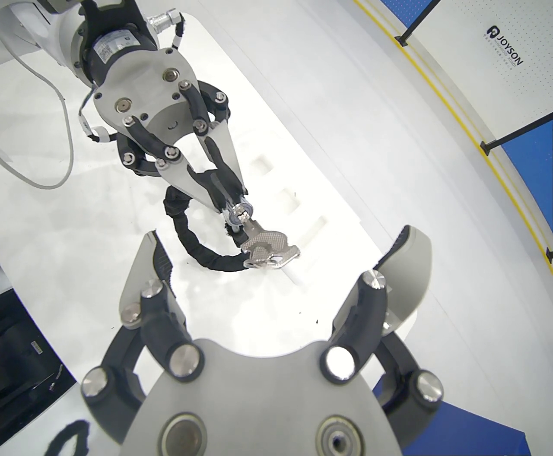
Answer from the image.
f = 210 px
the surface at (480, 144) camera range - 2.1 metres
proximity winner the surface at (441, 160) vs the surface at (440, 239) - The surface at (440, 239)
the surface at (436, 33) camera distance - 1.8 metres
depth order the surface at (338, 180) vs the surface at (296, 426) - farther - The surface at (338, 180)
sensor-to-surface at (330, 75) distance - 1.5 metres
